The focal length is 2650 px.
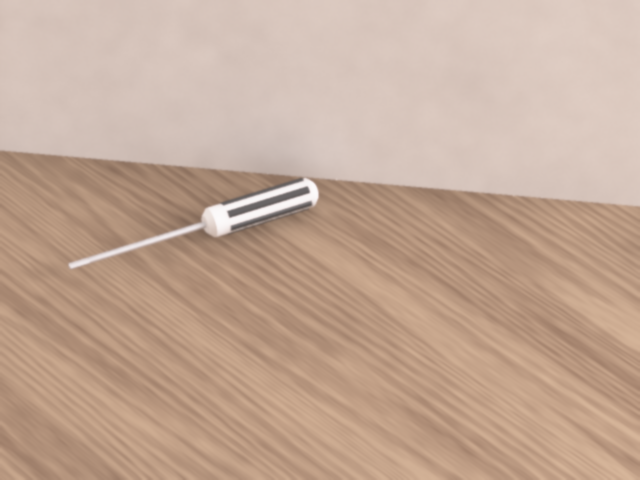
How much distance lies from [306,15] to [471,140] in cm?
10.5

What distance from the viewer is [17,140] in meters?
1.33

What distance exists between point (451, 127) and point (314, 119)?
0.221 ft

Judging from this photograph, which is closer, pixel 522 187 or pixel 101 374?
pixel 101 374

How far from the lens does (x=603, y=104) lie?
126.7 centimetres

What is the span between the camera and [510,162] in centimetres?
129.7

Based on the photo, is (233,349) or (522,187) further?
(522,187)

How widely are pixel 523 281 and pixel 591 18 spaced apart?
0.423ft

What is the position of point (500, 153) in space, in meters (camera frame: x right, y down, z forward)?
(0.088, -0.042, 1.294)

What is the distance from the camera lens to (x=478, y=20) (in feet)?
4.09

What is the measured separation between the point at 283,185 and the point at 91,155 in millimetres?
106

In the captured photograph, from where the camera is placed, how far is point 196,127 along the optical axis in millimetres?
1310

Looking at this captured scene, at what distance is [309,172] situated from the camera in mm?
1318

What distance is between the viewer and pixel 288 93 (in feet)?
4.23

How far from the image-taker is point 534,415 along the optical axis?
118.8 centimetres

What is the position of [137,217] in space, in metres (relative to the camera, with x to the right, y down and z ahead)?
(-0.089, -0.011, 1.296)

